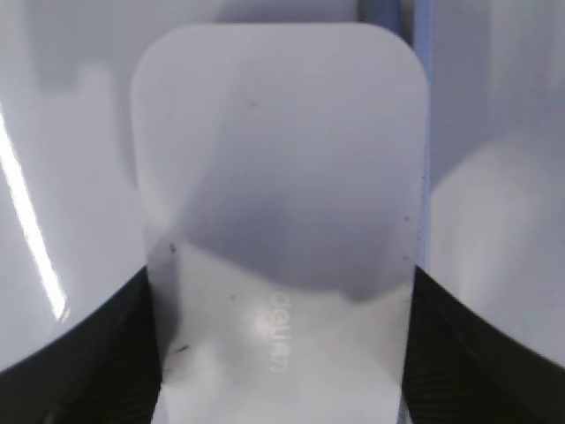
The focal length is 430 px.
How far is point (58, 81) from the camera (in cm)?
12.6
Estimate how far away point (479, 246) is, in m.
0.148
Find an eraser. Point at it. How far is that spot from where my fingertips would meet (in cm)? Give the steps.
Where the fingertips would meet: pixel (280, 286), depth ≈ 12.1 cm
Eraser: pixel (277, 176), depth ≈ 9.5 cm
Forward = object depth − fingertip depth = 9.5 − 12.1 = -2.6 cm
Right of the fingertips ≈ 0.0 cm
Down from the fingertips ≈ -3.0 cm
Distance = √(forward² + right² + down²) = √((-2.6)² + 0.0² + (-3.0)²) = 4.0 cm
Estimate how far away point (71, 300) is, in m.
0.153
